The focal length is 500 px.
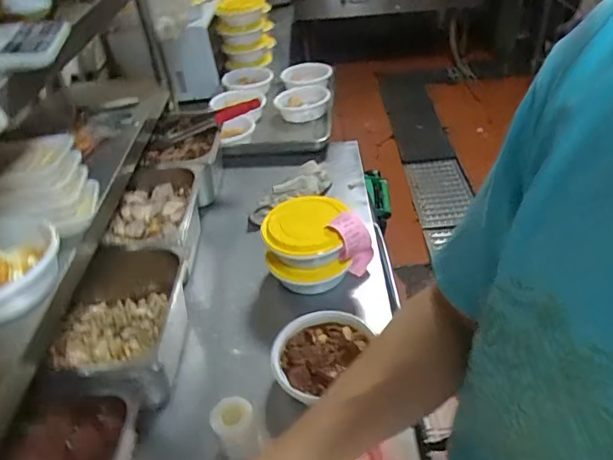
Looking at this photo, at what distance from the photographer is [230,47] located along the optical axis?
71.22 inches

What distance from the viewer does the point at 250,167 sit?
4.330 feet

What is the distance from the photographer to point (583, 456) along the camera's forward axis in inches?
10.03

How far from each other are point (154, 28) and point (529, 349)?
1.18 metres

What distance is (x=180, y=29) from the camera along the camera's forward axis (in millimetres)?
1371

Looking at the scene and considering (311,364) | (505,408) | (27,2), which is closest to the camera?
(505,408)

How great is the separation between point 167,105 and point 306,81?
526 millimetres

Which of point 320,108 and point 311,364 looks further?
point 320,108

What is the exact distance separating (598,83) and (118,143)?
0.95 metres

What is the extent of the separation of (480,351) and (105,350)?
682 millimetres

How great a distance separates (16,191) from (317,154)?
796mm

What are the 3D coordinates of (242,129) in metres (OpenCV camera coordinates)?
(-0.186, -0.292, 1.451)

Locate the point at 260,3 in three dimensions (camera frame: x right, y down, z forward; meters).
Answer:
(-0.182, -0.890, 1.970)

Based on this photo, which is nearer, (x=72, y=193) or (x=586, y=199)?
(x=586, y=199)

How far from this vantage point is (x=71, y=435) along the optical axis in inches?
28.17

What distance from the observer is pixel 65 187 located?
30.60 inches

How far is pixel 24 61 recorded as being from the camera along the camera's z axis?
2.097 feet

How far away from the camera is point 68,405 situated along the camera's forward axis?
711 millimetres

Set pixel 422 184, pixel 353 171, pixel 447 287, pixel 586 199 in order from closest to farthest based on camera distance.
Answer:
pixel 586 199
pixel 447 287
pixel 353 171
pixel 422 184

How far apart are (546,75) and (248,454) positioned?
0.59 m

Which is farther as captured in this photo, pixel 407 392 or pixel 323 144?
pixel 323 144

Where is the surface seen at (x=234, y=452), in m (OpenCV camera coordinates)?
(-0.097, 0.301, 0.676)

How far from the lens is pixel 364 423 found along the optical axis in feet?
1.22
